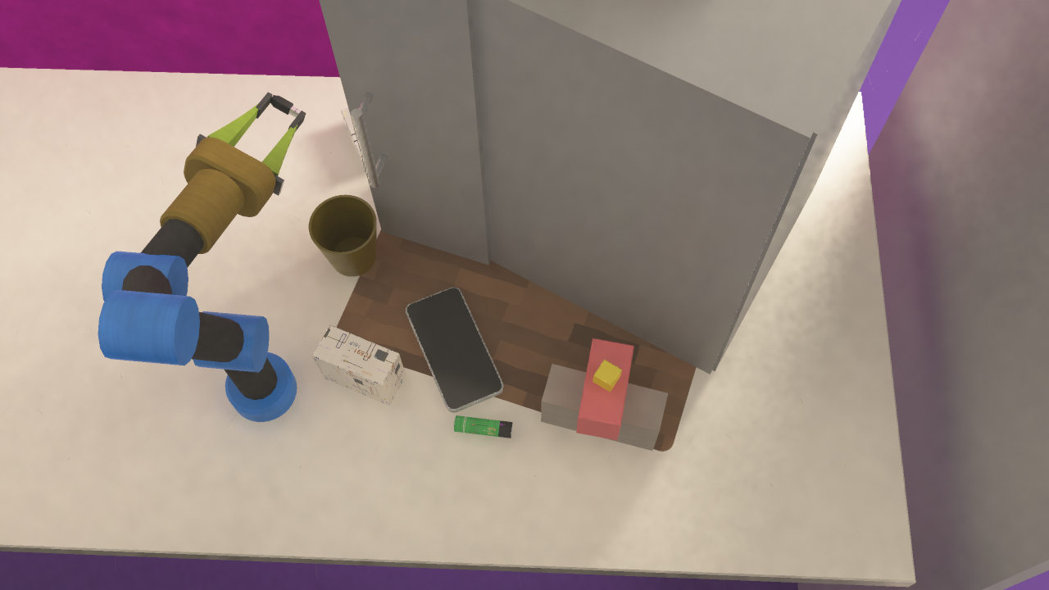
[INFO] depth reading for the block at (606, 375): 108.9 cm.
[INFO] distance from camera to the box at (360, 365): 117.7 cm.
[INFO] depth to the plug at (284, 106): 121.8 cm.
